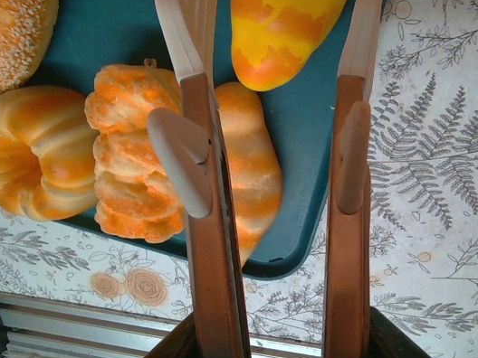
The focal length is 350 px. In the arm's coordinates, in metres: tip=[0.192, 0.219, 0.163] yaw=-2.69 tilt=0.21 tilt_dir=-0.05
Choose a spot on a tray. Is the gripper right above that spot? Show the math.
Tray: pixel (105, 25)
Spot straight below the gripper: (283, 325)
Error right in the picture ≈ -0.138 m
Error up in the picture ≈ 0.094 m
Picture right, in the arm's axes = (cos(yaw), sin(yaw)) = (cos(-2.69), sin(-2.69)) = (-0.900, -0.436)
Picture up, in the arm's axes = (-sin(yaw), cos(yaw)) = (0.436, -0.900)
Move = error right × picture right + error up × picture up = -0.138 × (-0.900, -0.436) + 0.094 × (0.436, -0.900) = (0.165, -0.024) m
New position = tip + move = (0.192, 0.219) + (0.165, -0.024) = (0.357, 0.195) m
Length of the move = √(0.165² + (-0.024)²) = 0.167 m
Lined up (within 0.02 m)? 0.167 ≥ 0.02, so no
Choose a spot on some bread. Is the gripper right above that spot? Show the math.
Bread: pixel (41, 138)
Spot straight below the gripper: (283, 325)
Error right in the picture ≈ -0.164 m
Error up in the picture ≈ 0.031 m
Picture right, in the arm's axes = (cos(yaw), sin(yaw)) = (cos(-2.69), sin(-2.69)) = (-0.900, -0.436)
Picture up, in the arm's axes = (-sin(yaw), cos(yaw)) = (0.436, -0.900)
Move = error right × picture right + error up × picture up = -0.164 × (-0.900, -0.436) + 0.031 × (0.436, -0.900) = (0.161, 0.044) m
New position = tip + move = (0.192, 0.219) + (0.161, 0.044) = (0.353, 0.263) m
Length of the move = √(0.161² + 0.044²) = 0.167 m
Lined up (within 0.02 m)? 0.167 ≥ 0.02, so no
